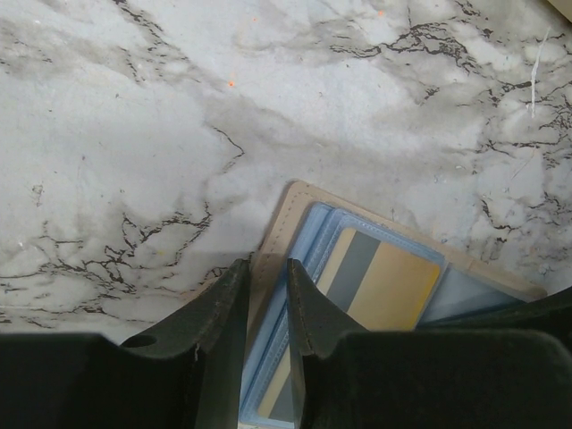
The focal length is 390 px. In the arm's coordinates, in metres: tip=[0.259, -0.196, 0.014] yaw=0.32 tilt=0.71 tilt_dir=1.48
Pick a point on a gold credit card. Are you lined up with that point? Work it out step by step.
Gold credit card: pixel (377, 281)
Where the gripper would land if it went straight down: (262, 262)
Offset right in the picture ≈ 0.047 m
Offset up in the picture ≈ -0.009 m
Picture right, in the arm's axes = (cos(yaw), sin(yaw)) = (cos(0.32), sin(0.32)) = (0.949, 0.315)
Picture up, in the arm's axes = (-sin(yaw), cos(yaw)) = (-0.315, 0.949)
Move = offset right × picture right + offset up × picture up = 0.047 × (0.949, 0.315) + (-0.009) × (-0.315, 0.949) = (0.047, 0.006) m
Goal = tip + move = (0.259, -0.196) + (0.047, 0.006) = (0.306, -0.190) m
Distance to move = √(0.047² + 0.006²) = 0.047 m
Lined up (within 0.02 m)? 0.047 ≥ 0.02, so no
